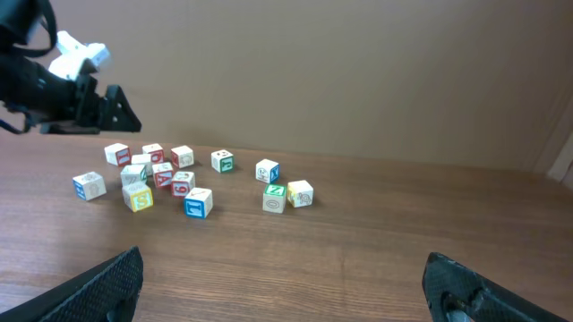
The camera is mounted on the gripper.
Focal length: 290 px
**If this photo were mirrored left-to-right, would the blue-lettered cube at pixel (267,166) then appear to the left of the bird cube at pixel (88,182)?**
yes

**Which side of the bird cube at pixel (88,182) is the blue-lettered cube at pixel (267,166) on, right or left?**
right

